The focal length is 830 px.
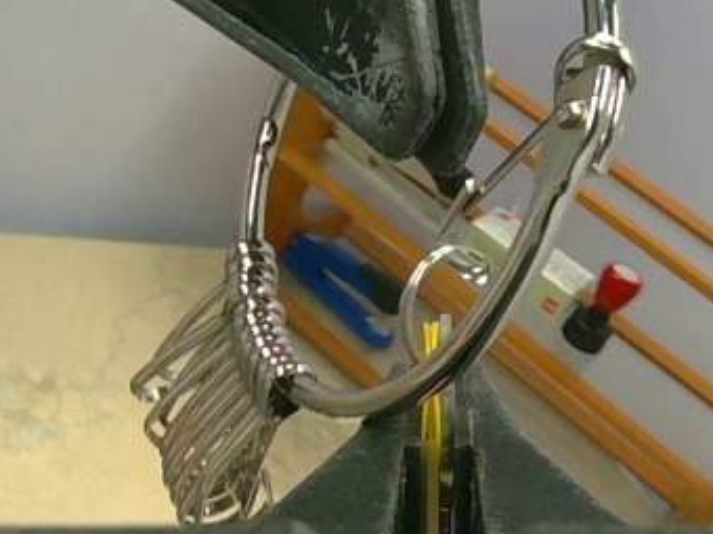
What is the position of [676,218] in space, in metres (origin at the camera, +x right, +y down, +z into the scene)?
(0.254, -0.039, 0.634)

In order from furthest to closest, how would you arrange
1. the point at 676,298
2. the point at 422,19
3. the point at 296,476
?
the point at 676,298, the point at 296,476, the point at 422,19

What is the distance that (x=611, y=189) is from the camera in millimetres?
710

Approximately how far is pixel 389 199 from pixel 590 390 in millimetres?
257

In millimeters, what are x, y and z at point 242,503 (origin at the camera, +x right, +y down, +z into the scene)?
(-19, 40, 140)

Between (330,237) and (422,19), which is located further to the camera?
(330,237)

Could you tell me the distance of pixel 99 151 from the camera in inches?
31.59

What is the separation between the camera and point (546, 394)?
2.804 feet

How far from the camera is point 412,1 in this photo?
0.406 feet

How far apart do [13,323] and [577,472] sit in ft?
1.743

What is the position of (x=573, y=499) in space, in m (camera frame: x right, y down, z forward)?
(0.023, 0.024, 0.083)

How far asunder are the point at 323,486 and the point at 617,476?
0.795 metres

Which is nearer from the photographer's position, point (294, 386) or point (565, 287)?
point (294, 386)

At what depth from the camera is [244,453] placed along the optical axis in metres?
0.142

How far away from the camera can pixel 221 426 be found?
0.146 meters

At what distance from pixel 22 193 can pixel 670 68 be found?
2.183 ft

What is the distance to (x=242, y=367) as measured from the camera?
146mm

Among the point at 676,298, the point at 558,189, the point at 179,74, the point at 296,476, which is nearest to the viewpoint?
the point at 558,189

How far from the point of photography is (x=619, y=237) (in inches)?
32.12

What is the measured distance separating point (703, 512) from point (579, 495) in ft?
1.925

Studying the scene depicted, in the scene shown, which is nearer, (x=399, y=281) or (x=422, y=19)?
(x=422, y=19)

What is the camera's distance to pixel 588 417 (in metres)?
0.850

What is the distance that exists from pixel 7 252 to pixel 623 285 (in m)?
0.536
